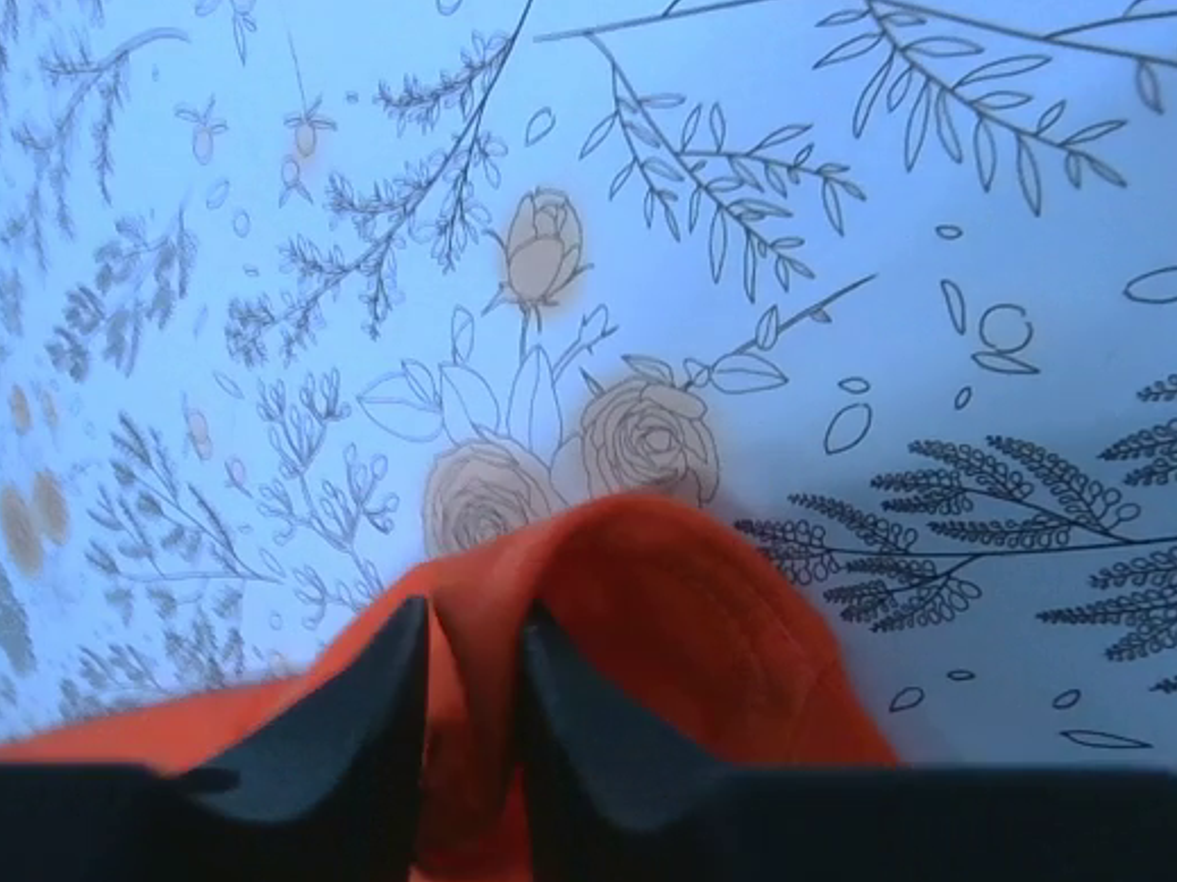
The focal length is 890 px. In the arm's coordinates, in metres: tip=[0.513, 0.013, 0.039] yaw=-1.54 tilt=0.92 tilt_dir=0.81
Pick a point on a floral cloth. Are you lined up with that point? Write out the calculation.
Floral cloth: pixel (259, 275)
Where the gripper would land if lowered vertically: (564, 575)
Gap right in the picture ~ -0.090 m
Gap up in the picture ~ 0.054 m
Picture right, in the arm's axes = (cos(yaw), sin(yaw)) = (cos(-1.54), sin(-1.54)) = (0.031, -1.000)
Picture up, in the arm's axes = (-sin(yaw), cos(yaw)) = (1.000, 0.031)
Move = gap right * picture right + gap up * picture up = -0.090 * (0.031, -1.000) + 0.054 * (1.000, 0.031) = (0.051, 0.092) m
Target = tip + move = (0.513, 0.013) + (0.051, 0.092) = (0.564, 0.105) m
Distance to move = sqrt(0.051**2 + 0.092**2) = 0.105 m
Lined up (within 0.02 m)? 0.105 >= 0.02, so no
